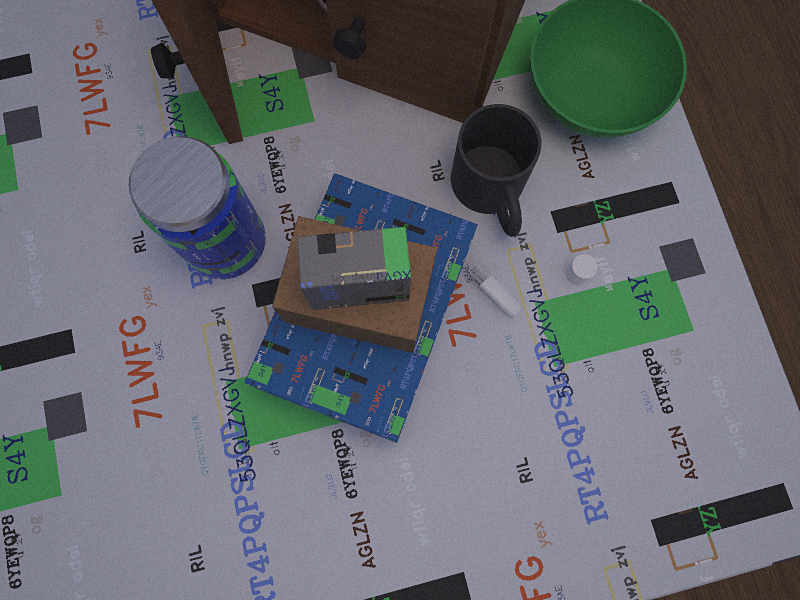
(1) which is nearer, the jar near (197, 206) or the cylinder near (581, 269)
A: the cylinder
B: the jar
Solution: B: the jar
(2) How much farther away does the bowl near (607, 66) sit than pixel (230, 252)?
A: 11 centimetres
B: 7 centimetres
C: 4 centimetres
D: 3 centimetres
Solution: A: 11 centimetres
(3) Could you estimate how far pixel (798, 273) is from the camera?
A: 247 centimetres
B: 619 centimetres
C: 391 centimetres
D: 156 centimetres
Solution: D: 156 centimetres
(4) Tell which is farther away: the mug near (495, 154) or pixel (715, 167).
A: pixel (715, 167)
B: the mug near (495, 154)
Solution: A: pixel (715, 167)
(5) From the camera, how far is pixel (482, 148)?
A: 34 centimetres
B: 64 centimetres
C: 10 centimetres
D: 18 centimetres
Solution: B: 64 centimetres
(6) Estimate the distance from the camera to pixel (191, 456).
A: 57 centimetres
B: 103 centimetres
C: 184 centimetres
D: 32 centimetres
Solution: A: 57 centimetres
